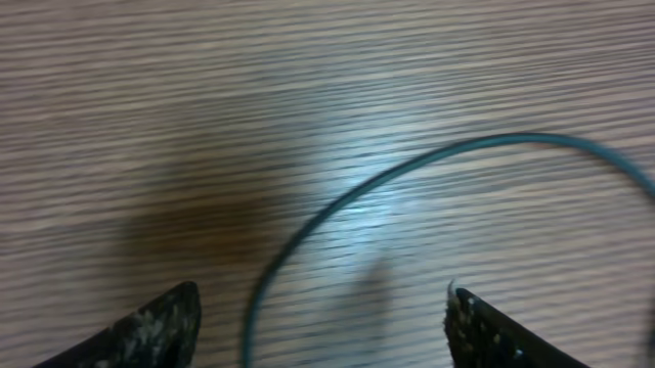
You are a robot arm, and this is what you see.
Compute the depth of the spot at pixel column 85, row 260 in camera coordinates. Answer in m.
about 0.126 meters

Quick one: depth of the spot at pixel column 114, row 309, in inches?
about 5.0 inches

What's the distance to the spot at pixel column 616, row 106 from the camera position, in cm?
about 14.9 centimeters

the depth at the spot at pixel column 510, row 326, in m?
about 0.069 meters

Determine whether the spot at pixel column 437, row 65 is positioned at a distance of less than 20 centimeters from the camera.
yes

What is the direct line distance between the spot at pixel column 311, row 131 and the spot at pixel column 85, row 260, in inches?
about 4.0 inches

